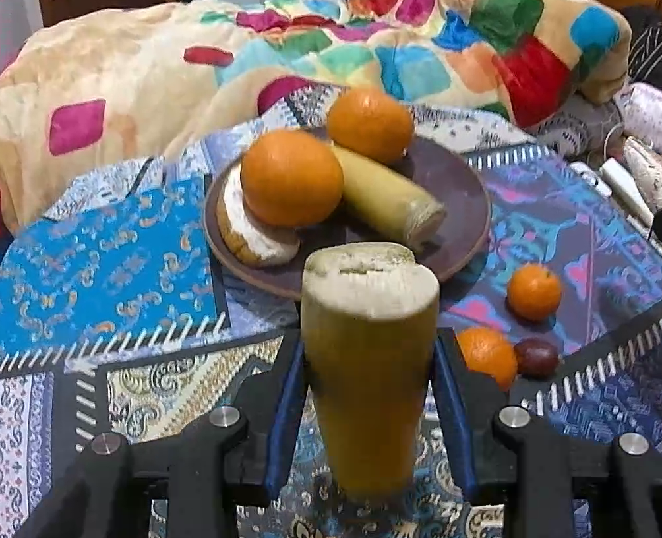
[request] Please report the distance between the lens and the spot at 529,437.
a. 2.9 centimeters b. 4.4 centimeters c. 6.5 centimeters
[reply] c
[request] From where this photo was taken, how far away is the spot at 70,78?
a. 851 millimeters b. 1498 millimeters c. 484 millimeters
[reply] c
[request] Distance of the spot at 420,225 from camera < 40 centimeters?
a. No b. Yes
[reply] b
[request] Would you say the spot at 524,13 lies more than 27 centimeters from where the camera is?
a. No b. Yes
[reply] b
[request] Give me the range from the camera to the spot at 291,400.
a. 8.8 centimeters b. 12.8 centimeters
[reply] a
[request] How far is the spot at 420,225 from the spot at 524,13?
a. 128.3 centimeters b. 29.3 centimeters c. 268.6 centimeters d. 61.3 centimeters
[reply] d
